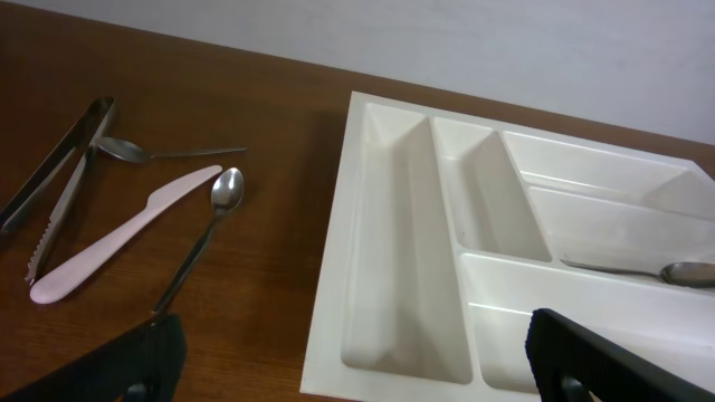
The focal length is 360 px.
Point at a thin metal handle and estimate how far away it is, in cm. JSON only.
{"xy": [199, 247], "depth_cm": 27.7}
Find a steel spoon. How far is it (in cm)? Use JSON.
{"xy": [684, 274], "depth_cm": 34.4}
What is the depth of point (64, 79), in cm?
41.3
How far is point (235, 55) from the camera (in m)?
0.547
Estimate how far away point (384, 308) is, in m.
0.269
